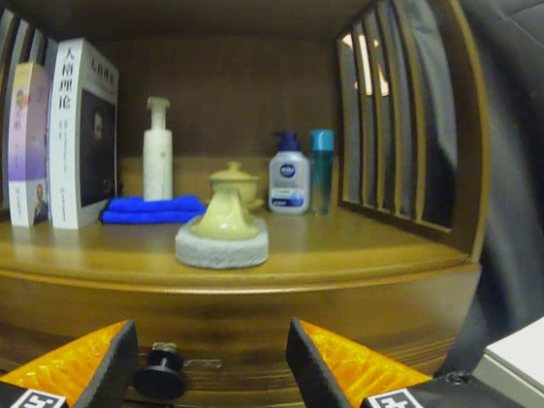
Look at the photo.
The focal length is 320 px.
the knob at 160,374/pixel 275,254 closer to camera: The knob at 160,374.
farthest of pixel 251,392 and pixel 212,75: Pixel 212,75.
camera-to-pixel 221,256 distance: 22.4 centimetres.
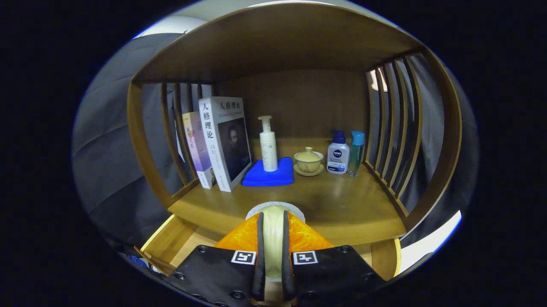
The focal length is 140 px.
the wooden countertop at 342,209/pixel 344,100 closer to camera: The wooden countertop at 342,209.
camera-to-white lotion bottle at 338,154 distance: 35.9 centimetres.
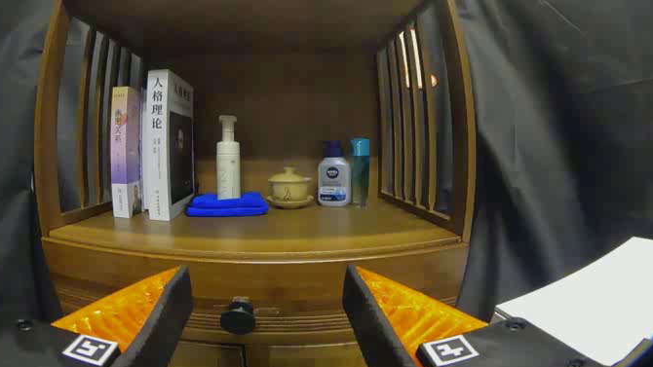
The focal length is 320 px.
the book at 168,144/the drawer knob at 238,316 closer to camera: The drawer knob.
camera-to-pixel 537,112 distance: 92.5 centimetres.
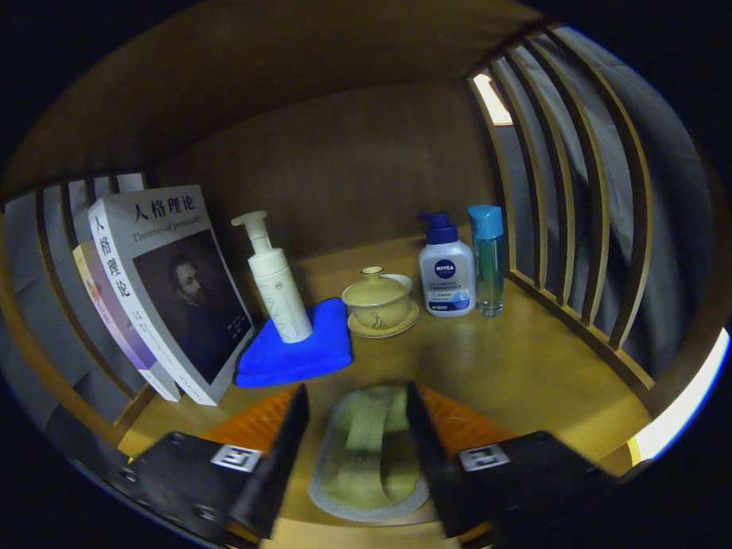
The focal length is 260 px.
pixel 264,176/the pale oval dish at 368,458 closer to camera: The pale oval dish at 368,458.
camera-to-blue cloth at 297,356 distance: 25.5 centimetres.
